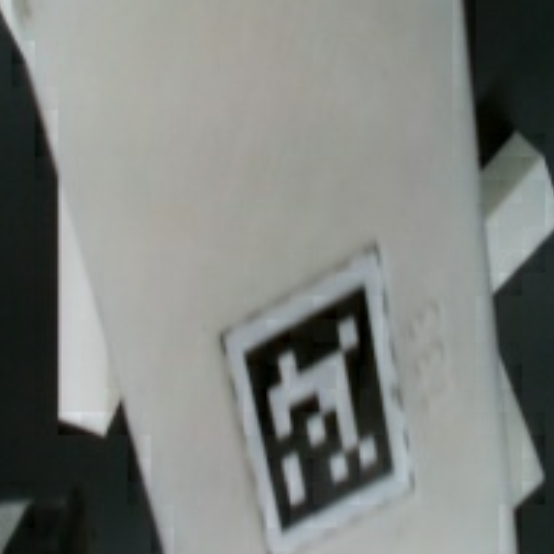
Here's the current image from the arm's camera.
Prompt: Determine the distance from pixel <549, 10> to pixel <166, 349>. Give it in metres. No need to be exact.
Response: 0.22 m or so.

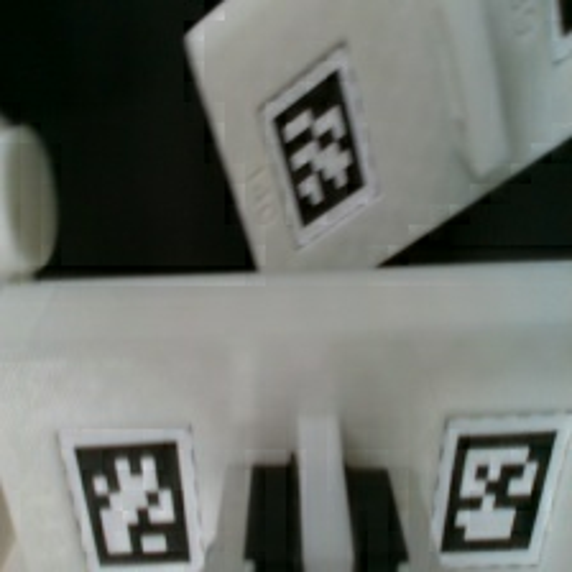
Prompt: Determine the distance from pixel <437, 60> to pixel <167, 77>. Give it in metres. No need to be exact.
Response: 0.08 m or so.

